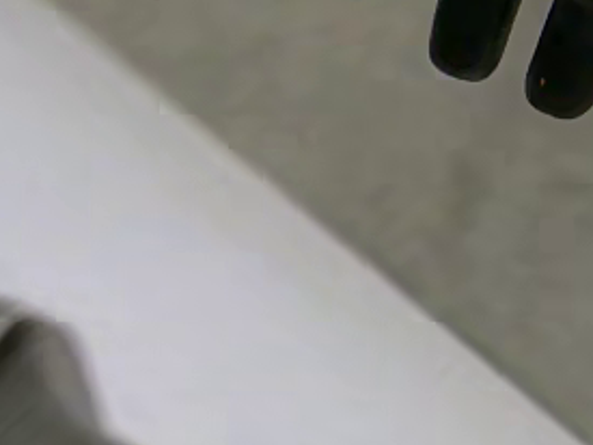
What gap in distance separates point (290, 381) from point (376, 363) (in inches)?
3.97

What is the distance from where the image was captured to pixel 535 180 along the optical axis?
68.7 cm

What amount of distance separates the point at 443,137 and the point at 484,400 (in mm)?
220

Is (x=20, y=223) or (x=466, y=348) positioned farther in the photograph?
(x=466, y=348)

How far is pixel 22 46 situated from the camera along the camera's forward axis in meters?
0.793

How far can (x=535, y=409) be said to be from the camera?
67.1 centimetres

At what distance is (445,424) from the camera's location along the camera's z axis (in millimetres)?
577

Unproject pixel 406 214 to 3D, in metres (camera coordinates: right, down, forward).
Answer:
(0.092, -0.005, 0.741)

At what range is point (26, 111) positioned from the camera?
679mm

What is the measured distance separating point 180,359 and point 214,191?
266 mm

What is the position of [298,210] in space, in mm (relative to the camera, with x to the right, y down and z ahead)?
(0, -10, 778)

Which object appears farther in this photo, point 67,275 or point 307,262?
point 307,262

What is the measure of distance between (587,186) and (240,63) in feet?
1.114

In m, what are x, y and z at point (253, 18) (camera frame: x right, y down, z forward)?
(-0.042, -0.191, 0.816)

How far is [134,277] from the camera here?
0.540 meters

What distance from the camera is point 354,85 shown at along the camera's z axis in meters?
0.764

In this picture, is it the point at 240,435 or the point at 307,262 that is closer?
the point at 240,435

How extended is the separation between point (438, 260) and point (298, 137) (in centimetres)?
17.4

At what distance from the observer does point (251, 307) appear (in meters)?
0.580

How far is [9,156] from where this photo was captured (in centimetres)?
60.2

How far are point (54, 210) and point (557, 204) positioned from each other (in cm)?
38.0
